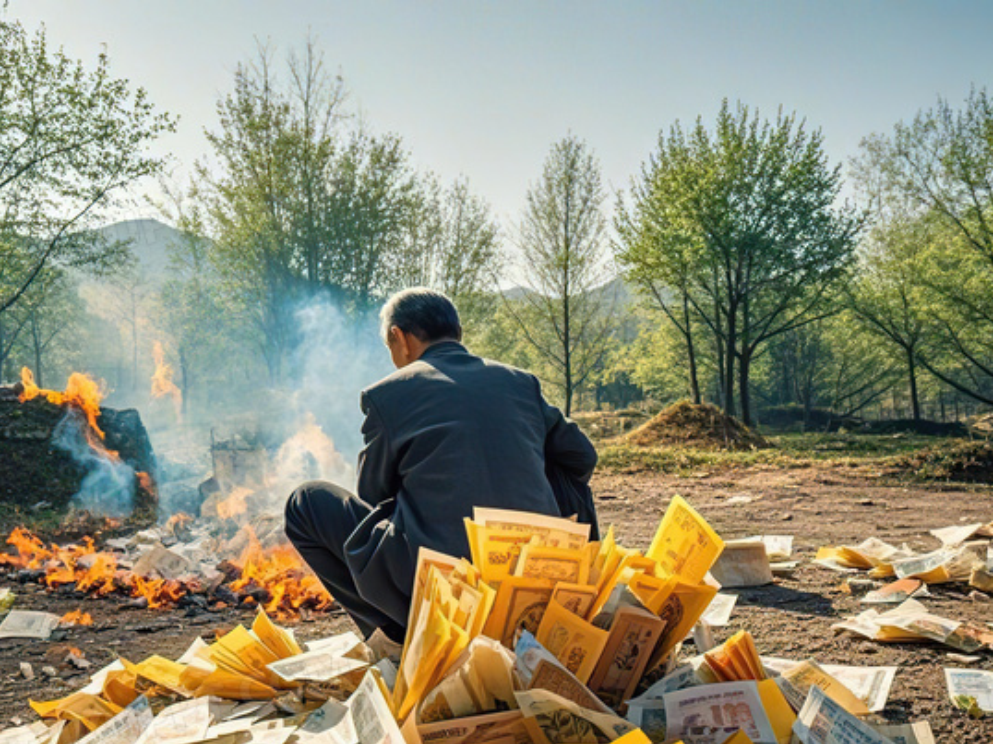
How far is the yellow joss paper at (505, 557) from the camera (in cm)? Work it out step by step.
Edge pixels: (494, 527), (494, 584)
Real span ≈ 16.8 cm
Span in pixels = 584 − 527 = 57 px
Focal length ≈ 670 px
Depth = focal length × real span / span in pixels = 670 × 16.8 / 57 = 197.5 cm
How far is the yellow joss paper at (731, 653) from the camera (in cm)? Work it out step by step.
Edge pixels: (739, 630), (759, 681)
Real span ≈ 15.9 cm
Span in pixels = √((759 − 739)² + (681 − 630)²) = 55 px
Depth = focal length × real span / span in pixels = 670 × 15.9 / 55 = 193.7 cm
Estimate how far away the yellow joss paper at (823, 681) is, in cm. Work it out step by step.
Edge pixels: (795, 664), (860, 717)
Real span ≈ 27.1 cm
Span in pixels = √((860 − 795)² + (717 − 664)²) = 84 px
Depth = focal length × real span / span in pixels = 670 × 27.1 / 84 = 216.2 cm
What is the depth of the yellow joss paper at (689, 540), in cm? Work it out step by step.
Edge pixels: (692, 506), (659, 576)
Real span ≈ 25.3 cm
Span in pixels = √((692 − 659)² + (576 − 506)²) = 77 px
Depth = focal length × real span / span in pixels = 670 × 25.3 / 77 = 220.1 cm
